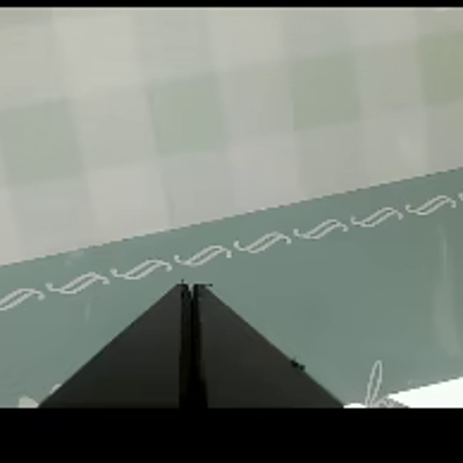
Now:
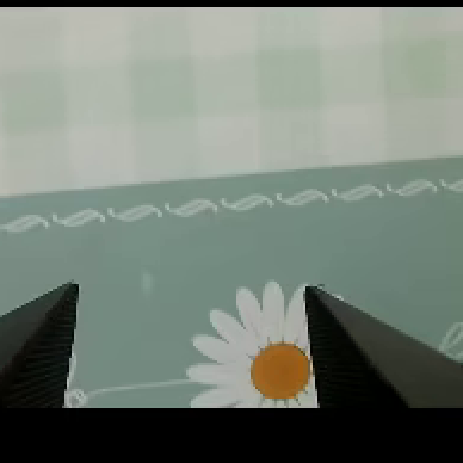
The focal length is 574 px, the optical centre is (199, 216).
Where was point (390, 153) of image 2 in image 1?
[176, 222]
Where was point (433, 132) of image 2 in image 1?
[222, 192]
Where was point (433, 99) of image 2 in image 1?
[218, 154]
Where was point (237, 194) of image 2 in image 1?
[0, 292]
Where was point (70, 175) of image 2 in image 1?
out of view
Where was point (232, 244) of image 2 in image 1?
[3, 349]
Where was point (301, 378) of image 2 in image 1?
out of view
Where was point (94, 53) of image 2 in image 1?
out of view
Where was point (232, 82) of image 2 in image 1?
out of view
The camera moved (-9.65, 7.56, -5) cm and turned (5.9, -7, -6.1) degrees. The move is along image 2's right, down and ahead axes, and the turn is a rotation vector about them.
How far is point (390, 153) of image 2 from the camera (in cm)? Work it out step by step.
Same point in image 1: (176, 222)
Lens distortion: small
Corrected for the turn = (176, 222) rotated by (-5.9, 7, 6.1) degrees = (243, 283)
Shift in x = 243 - 390 = -147 px
Pixels from centre = 243 - 199 = 44 px
Depth = (focal length · move right - pixels from centre · move ahead) / shift = (574 · (-9.65) - 44 · (-5)) / (-147) = (-5539.1 - (-220)) / (-147) = -5319.1 / (-147) = 36.2 cm
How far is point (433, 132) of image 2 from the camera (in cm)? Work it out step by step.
Same point in image 1: (222, 192)
Lens distortion: small
Corrected for the turn = (222, 192) rotated by (-5.9, 7, 6.1) degrees = (292, 258)
Shift in x = 292 - 433 = -141 px
Pixels from centre = 292 - 199 = 93 px
Depth = (focal length · move right - pixels from centre · move ahead) / shift = (574 · (-9.65) - 93 · (-5)) / (-141) = (-5539.1 - (-465)) / (-141) = -5074.1 / (-141) = 36.0 cm
